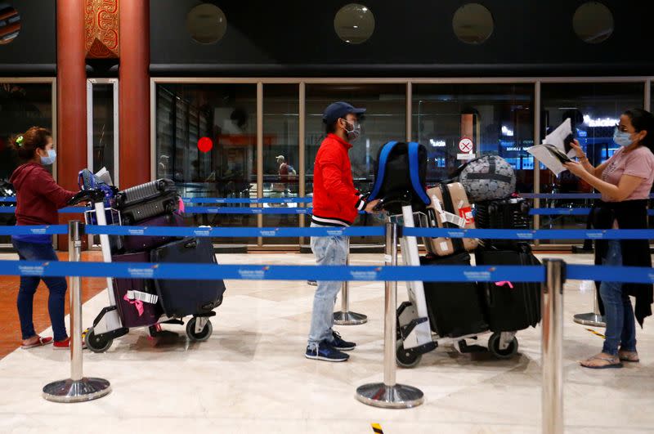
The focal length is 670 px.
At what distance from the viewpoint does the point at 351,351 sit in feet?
15.6

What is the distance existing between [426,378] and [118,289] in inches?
84.8

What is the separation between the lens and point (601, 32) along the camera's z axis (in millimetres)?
10773

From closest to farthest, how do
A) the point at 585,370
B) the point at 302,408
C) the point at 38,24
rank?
the point at 302,408, the point at 585,370, the point at 38,24

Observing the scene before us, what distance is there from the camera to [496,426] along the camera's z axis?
3.34 m

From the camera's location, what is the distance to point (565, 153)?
4461 millimetres

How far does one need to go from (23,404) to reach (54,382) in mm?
300

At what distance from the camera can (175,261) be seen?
4.70 meters

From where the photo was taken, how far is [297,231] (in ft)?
15.2

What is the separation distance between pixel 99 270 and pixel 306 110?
27.1 ft

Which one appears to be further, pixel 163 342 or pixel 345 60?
pixel 345 60

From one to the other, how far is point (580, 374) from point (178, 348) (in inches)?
109

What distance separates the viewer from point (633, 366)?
14.5 feet

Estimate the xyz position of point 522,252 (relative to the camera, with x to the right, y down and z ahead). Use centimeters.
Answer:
(132, 24, 450)

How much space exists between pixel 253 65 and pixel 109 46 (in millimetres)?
2221

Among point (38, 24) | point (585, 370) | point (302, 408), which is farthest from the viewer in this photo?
point (38, 24)

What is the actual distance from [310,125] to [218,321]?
19.8 feet

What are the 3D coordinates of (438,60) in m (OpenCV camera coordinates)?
(1.80, -2.51, 10.73)

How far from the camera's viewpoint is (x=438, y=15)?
10711 mm

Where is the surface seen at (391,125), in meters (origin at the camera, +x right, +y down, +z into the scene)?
(1.09, -1.55, 11.28)

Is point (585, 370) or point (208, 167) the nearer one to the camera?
point (585, 370)

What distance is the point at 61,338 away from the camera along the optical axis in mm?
4812

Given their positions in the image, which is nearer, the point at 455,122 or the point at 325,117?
the point at 325,117
